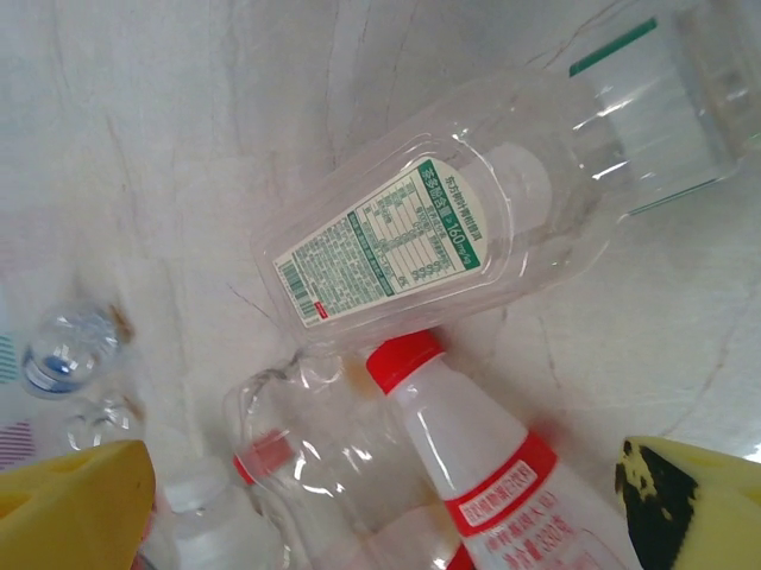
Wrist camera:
[INFO] offset from gripper axis to the bottle at pixel (x=521, y=511): right: 0.05 m and down: 0.06 m
[INFO] the bottle at pixel (x=521, y=511) along-axis offset from the gripper tips: 0.04 m
